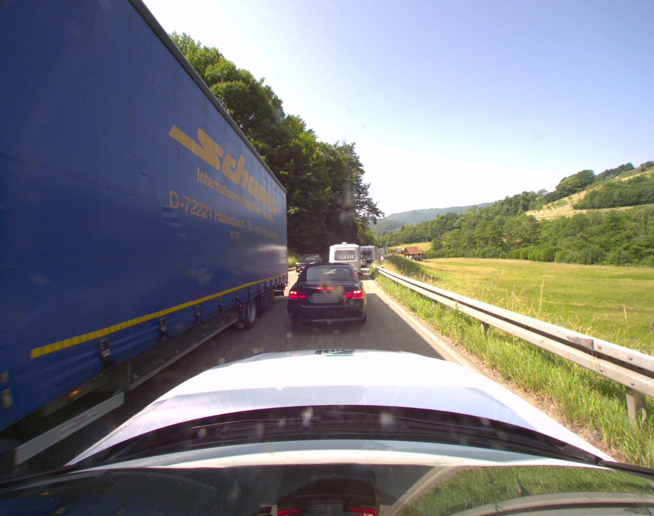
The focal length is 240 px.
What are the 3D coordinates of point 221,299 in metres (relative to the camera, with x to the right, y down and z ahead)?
(-1.72, 0.67, 3.82)

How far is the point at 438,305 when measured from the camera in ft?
18.5

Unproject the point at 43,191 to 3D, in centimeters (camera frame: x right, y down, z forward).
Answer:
(-217, -48, 184)

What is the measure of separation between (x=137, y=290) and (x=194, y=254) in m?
1.00

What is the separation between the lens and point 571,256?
7730 centimetres

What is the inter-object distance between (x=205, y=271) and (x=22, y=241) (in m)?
1.69

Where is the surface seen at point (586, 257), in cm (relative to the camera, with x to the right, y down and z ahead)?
(7495, 34, 7192)

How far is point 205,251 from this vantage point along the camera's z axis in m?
3.40

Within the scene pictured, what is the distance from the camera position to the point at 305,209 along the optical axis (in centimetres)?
3186

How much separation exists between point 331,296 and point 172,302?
2.78m

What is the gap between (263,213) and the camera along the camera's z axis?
20.5 feet

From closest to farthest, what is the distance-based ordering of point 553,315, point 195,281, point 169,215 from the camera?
point 169,215
point 195,281
point 553,315

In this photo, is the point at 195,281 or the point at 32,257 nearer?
the point at 32,257

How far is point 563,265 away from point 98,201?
10064 centimetres

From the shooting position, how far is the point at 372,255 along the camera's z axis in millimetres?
38310

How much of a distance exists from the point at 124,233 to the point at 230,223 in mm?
2173

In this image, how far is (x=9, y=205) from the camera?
1.83 m

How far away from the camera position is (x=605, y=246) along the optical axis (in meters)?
77.3

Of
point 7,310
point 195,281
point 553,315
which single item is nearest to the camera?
point 7,310

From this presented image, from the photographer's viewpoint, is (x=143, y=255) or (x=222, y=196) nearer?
(x=143, y=255)

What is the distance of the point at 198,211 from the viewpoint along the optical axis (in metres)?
3.27

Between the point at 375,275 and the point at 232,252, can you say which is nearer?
the point at 232,252

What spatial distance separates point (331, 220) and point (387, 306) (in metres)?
34.2
